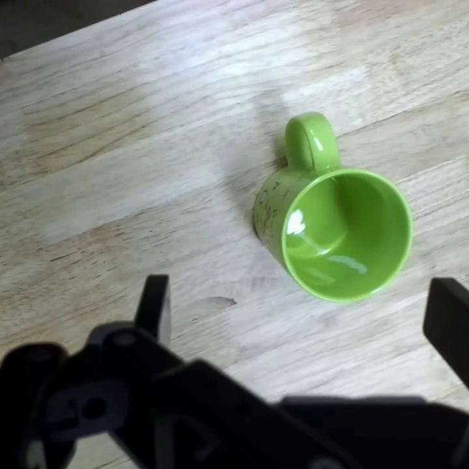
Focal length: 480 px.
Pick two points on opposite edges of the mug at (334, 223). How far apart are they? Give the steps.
Actual size ≈ 11.2 cm
Edges: (279, 169), (392, 279)
Size in pixels = √((392 - 279)² + (279 - 169)²) = 158 px
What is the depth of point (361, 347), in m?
0.423
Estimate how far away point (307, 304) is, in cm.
40.9
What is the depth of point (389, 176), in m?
0.391
